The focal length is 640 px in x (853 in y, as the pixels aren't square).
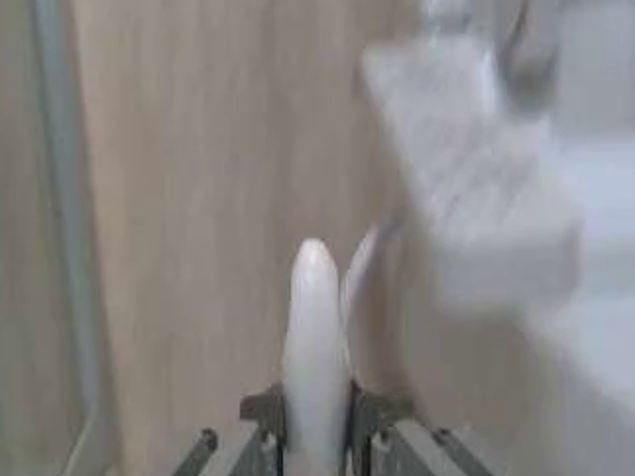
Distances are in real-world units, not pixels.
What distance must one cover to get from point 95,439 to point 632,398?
62.1 centimetres

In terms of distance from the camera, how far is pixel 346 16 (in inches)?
27.62

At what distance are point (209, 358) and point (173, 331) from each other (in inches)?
1.85

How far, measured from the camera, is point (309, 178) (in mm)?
721

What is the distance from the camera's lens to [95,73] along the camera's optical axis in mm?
707

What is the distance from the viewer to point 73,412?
2.443ft

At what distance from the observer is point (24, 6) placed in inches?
26.48

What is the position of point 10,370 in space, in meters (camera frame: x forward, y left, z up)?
(0.678, 0.333, -0.107)

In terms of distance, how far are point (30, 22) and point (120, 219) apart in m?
0.19

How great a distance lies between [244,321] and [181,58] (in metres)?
0.23

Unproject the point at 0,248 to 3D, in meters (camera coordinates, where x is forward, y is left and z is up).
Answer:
(0.656, 0.333, -0.009)

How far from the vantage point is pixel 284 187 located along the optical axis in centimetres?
71.9

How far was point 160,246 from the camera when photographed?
0.72 metres

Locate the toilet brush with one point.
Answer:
(313, 305)

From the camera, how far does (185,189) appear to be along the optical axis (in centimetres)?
71.9

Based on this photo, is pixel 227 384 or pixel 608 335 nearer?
pixel 608 335
